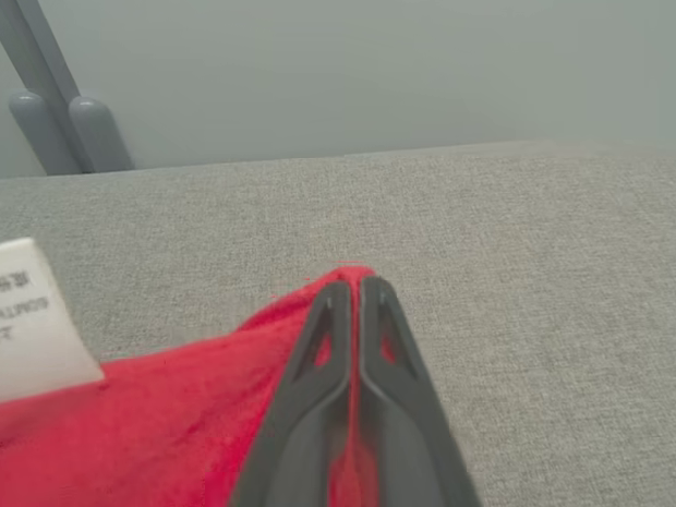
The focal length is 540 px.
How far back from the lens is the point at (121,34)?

approximately 48.4 centimetres

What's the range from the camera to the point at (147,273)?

approximately 24.3 centimetres

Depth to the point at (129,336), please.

approximately 21.8 centimetres

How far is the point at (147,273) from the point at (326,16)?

approximately 32.7 centimetres

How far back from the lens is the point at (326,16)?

approximately 47.3 centimetres

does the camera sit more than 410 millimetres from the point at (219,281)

no

